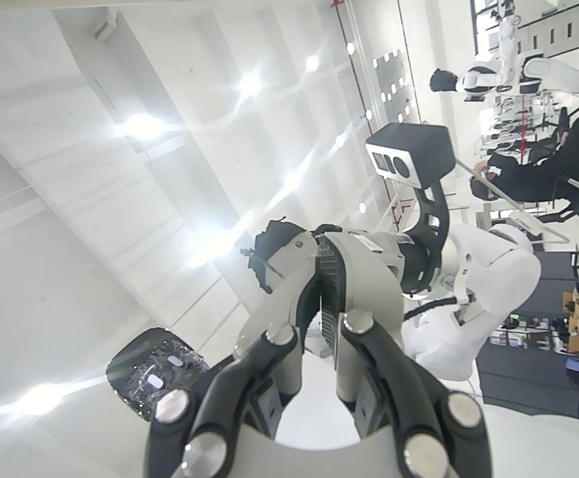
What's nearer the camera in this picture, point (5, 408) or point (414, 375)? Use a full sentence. In the comparison between point (5, 408) and point (414, 375), the closer to the camera is point (414, 375).
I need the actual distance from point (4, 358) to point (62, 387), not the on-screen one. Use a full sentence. Point (4, 358) and point (62, 387) are 2.1 ft apart.
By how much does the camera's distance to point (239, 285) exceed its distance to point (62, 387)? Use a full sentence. From the viewpoint, point (239, 285) is farther than point (62, 387) by approximately 4.2 ft.
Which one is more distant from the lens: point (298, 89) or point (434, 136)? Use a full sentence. Given point (298, 89) and point (434, 136), the farther one from the lens is point (298, 89).
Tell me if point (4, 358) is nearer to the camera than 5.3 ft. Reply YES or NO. NO
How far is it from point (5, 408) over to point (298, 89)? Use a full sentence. A string stretched from point (5, 408) to point (298, 89) would measure 19.5 ft.
